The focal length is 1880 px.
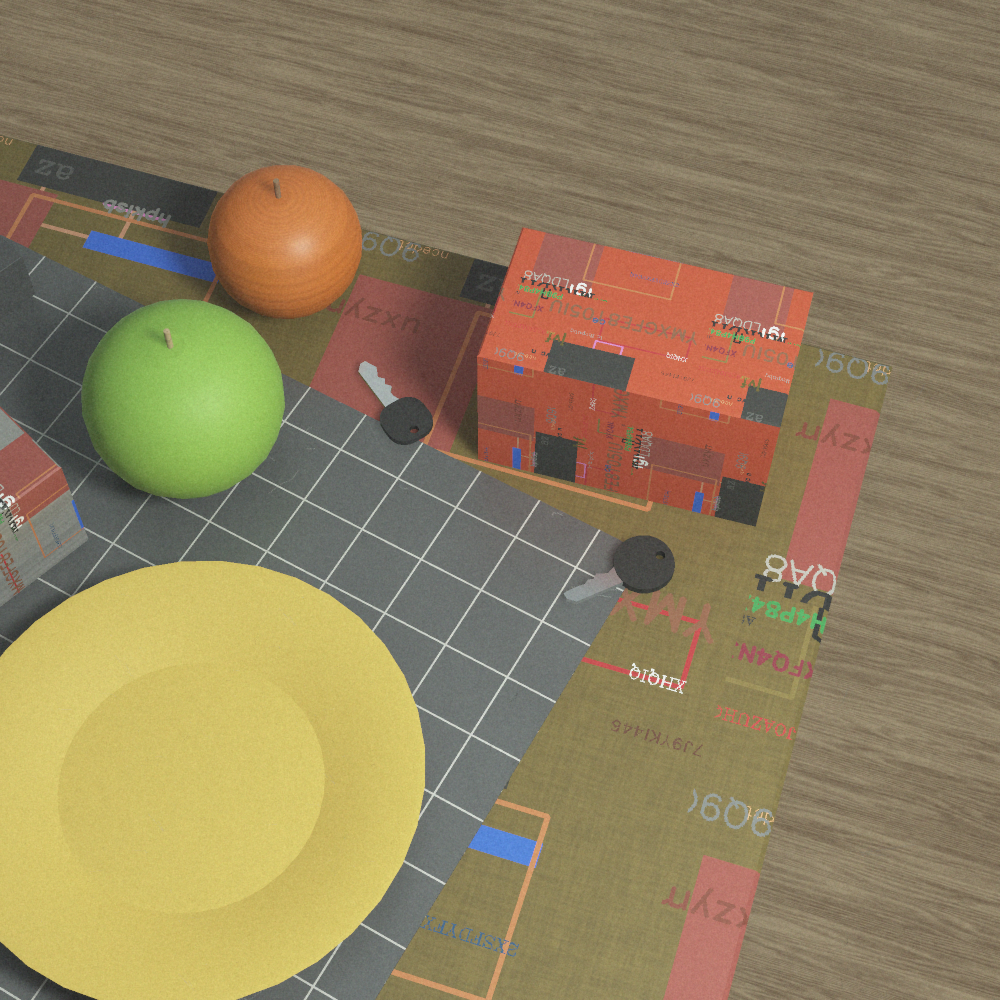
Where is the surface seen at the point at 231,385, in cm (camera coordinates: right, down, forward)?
(-10.5, -4.5, 73.2)

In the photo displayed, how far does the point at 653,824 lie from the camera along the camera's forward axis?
71.4 cm

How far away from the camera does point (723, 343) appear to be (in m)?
0.732

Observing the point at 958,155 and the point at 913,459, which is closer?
the point at 913,459

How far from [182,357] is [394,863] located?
0.693 ft

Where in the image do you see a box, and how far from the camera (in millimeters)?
(638,374), 724 millimeters

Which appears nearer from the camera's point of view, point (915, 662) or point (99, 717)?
point (99, 717)

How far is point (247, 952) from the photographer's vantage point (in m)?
0.674

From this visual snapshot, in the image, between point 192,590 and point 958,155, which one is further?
point 958,155

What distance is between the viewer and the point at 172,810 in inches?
27.96

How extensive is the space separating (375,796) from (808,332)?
1283mm

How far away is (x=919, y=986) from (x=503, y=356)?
1.018 metres

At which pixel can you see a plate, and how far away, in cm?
(199, 782), 71.6 cm

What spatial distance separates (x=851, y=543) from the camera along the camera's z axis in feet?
5.839

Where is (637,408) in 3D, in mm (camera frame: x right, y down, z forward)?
(53, -36, 729)

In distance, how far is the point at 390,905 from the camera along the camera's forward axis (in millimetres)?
696

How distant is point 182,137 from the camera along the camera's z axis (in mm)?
2030

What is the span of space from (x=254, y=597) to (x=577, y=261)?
0.186 meters

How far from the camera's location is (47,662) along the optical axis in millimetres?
731
